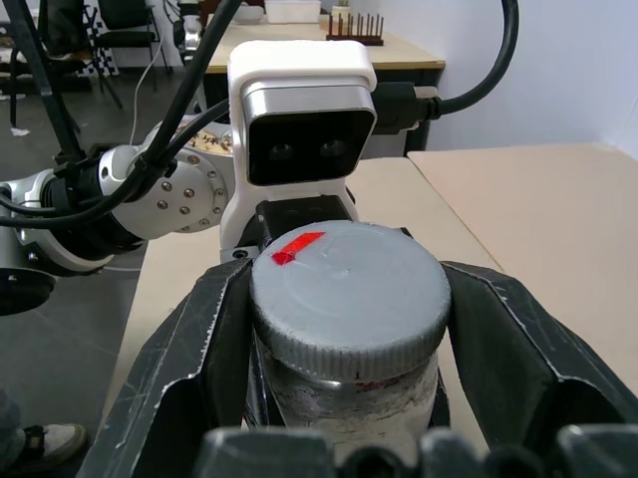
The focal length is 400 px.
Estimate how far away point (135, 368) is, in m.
0.062
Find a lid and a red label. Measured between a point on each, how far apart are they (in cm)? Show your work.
Lid: pixel (351, 296), depth ≈ 8.9 cm
Red label: pixel (284, 256), depth ≈ 10.1 cm
Gap across the image ≈ 1.8 cm
Depth gap = 10.1 - 8.9 = 1.2 cm
Distance = √(gap across the image² + depth gap²) = √(1.8² + 1.2²) = 2.2 cm
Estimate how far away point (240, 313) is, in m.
0.084
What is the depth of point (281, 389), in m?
0.091
